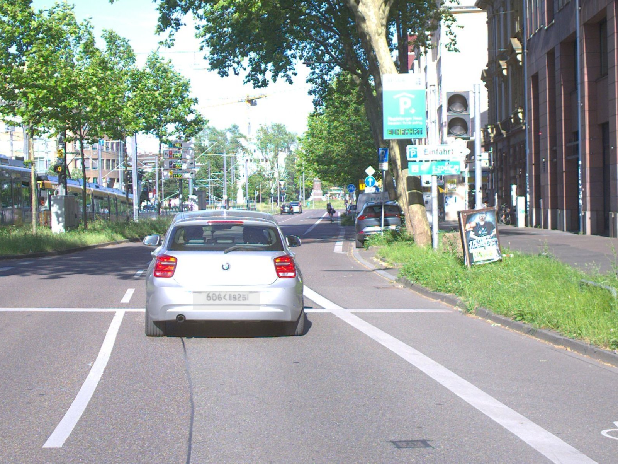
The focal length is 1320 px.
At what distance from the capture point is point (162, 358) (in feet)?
42.9

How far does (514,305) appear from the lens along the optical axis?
16.8 metres

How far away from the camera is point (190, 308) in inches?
539

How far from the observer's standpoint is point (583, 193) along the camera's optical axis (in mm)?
52173

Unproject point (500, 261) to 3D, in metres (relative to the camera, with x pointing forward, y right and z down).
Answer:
(21.50, 3.10, 0.47)

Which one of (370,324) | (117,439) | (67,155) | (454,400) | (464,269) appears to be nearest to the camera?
(117,439)

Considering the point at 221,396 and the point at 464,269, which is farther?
the point at 464,269

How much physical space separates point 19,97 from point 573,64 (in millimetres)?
22202

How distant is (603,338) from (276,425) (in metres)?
5.21

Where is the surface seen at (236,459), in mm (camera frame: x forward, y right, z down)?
(8070, -441, 1378)

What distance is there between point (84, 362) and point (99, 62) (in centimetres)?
3786

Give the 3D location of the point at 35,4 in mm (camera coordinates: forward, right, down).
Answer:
(41588, -8626, -7141)

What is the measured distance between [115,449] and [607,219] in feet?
131

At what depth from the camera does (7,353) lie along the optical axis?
13228 mm

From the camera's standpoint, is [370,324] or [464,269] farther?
[464,269]

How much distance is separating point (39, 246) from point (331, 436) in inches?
1141

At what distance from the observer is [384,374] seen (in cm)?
1180

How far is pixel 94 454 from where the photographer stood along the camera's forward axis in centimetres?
810

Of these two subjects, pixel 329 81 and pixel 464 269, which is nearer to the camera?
pixel 464 269

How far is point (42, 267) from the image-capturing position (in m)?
29.7

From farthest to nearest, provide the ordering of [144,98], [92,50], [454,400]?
[144,98]
[92,50]
[454,400]

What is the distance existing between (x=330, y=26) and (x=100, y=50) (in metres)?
13.7

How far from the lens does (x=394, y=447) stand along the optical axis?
847 centimetres
